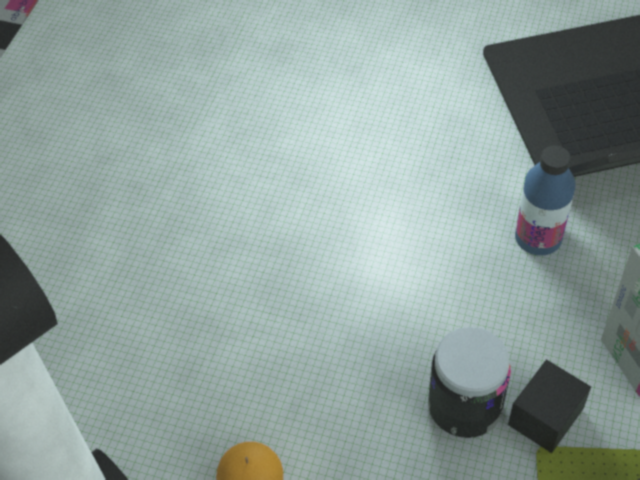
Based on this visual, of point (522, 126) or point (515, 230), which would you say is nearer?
point (515, 230)

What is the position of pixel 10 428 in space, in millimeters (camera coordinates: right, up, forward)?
(-203, -123, 722)

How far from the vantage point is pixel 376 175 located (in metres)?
1.331

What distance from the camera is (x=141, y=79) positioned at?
4.720 ft

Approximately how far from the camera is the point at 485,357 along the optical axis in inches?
41.85

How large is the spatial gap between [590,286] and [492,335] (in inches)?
8.07

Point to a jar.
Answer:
(468,382)

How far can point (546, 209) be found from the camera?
118.5cm

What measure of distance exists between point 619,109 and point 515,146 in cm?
13.9

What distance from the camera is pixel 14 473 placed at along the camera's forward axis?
761 millimetres

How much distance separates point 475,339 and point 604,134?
1.309 ft

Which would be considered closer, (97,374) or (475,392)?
(475,392)

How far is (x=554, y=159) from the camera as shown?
1.152 metres

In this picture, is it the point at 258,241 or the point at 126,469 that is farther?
the point at 258,241

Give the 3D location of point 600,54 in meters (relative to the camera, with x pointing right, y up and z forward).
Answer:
(0.361, 0.239, 1.420)

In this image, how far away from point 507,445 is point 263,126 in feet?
1.677

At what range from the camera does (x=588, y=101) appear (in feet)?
4.505

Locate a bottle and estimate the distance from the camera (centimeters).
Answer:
(545, 203), 117.7 centimeters

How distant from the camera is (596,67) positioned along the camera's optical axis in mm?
1407
